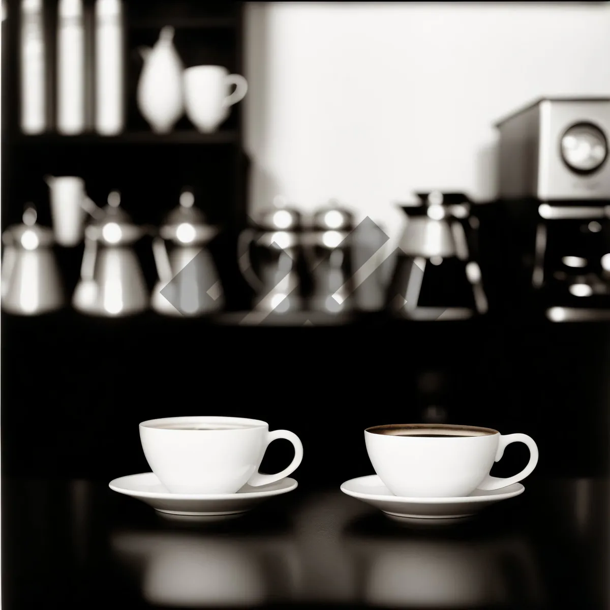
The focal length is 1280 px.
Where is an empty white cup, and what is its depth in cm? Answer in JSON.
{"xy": [211, 95], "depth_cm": 181.9}
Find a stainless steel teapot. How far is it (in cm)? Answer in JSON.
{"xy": [186, 263], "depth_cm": 183.5}
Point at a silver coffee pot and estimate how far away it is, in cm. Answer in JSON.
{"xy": [436, 263], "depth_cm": 180.3}
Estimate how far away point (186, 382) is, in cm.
198.5
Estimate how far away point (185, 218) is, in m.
1.809
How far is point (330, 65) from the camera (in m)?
1.954
